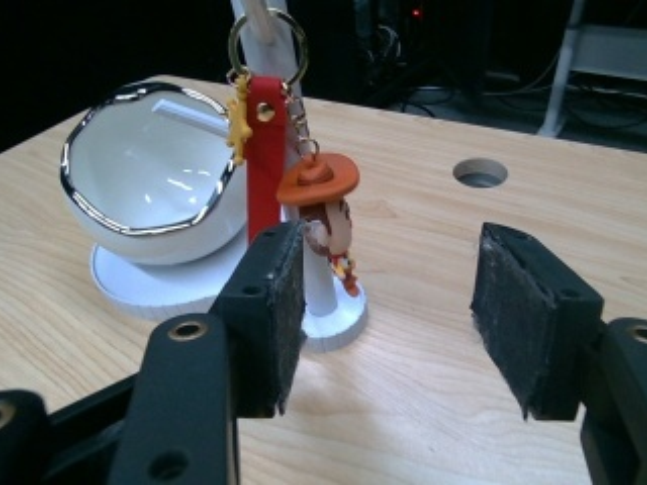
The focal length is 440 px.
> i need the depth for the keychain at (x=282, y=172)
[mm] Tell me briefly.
The keychain at (x=282, y=172) is at a depth of 194 millimeters.
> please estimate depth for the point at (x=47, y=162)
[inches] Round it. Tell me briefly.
From the lens, the point at (x=47, y=162) is about 21 inches away.
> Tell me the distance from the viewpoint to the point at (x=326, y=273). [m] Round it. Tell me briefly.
The point at (x=326, y=273) is at a depth of 0.27 meters.
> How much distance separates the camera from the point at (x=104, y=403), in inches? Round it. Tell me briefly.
The point at (x=104, y=403) has a depth from the camera of 3 inches.
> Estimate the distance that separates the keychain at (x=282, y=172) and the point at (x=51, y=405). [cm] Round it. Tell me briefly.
Going straight from the keychain at (x=282, y=172) to the point at (x=51, y=405) covers 22 centimeters.
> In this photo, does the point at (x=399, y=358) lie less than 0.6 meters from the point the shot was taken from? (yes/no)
Yes.
